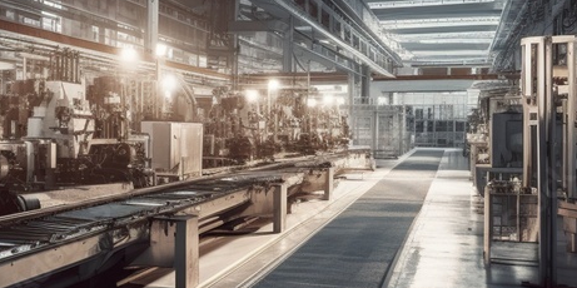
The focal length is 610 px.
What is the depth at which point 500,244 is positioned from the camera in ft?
27.8

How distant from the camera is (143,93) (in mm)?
14363

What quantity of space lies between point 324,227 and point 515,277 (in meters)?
3.24

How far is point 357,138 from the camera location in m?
26.1

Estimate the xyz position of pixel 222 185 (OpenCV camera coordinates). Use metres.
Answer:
(-1.00, 0.61, 8.85)

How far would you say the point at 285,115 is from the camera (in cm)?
1767

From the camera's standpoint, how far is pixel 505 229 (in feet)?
27.0

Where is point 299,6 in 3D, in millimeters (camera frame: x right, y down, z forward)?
(268, -3966, 17561)

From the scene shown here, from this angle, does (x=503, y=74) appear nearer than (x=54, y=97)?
No

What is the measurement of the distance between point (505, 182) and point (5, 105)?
26.1 ft

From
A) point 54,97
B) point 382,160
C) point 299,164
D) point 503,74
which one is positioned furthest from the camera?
point 382,160

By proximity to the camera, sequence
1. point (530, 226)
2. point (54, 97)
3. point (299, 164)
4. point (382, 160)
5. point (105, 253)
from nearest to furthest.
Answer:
point (105, 253) → point (530, 226) → point (54, 97) → point (299, 164) → point (382, 160)

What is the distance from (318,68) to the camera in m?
37.7

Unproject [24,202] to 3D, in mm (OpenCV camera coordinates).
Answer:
(-2840, 630, 6208)

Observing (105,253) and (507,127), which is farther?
(507,127)

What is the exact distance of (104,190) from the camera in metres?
9.20

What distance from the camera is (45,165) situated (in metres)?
9.12

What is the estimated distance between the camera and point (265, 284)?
6.01 meters

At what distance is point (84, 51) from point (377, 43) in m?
18.4

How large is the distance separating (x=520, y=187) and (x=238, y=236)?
150 inches

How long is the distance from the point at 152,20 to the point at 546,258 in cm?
763

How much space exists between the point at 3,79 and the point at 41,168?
3.57 meters

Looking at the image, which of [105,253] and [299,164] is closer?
[105,253]
